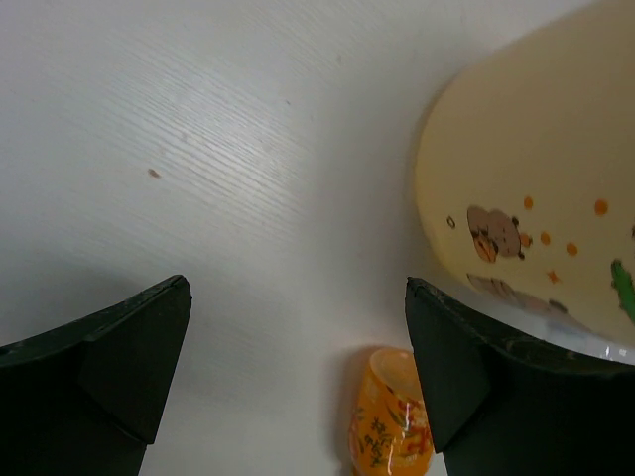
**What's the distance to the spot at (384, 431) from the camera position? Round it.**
roughly 0.26 metres

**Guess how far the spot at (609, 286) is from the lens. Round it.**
roughly 0.17 metres

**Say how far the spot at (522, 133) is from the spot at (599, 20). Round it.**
roughly 0.06 metres

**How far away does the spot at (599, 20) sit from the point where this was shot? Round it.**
roughly 0.18 metres

